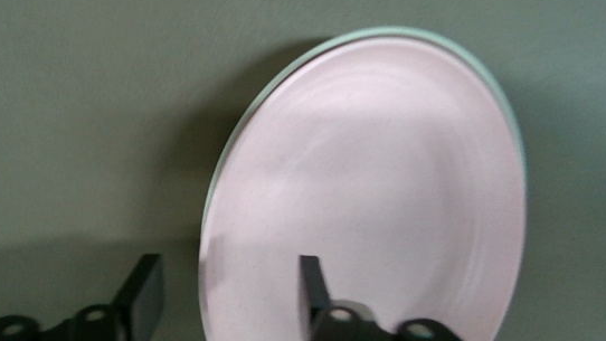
Q: Looking at the gripper, is the pink plate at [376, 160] off to its left or its right?
A: right
Q: Teleop check — nudging the hand 5 cm forward, would it still be short of the pink plate?
A: yes
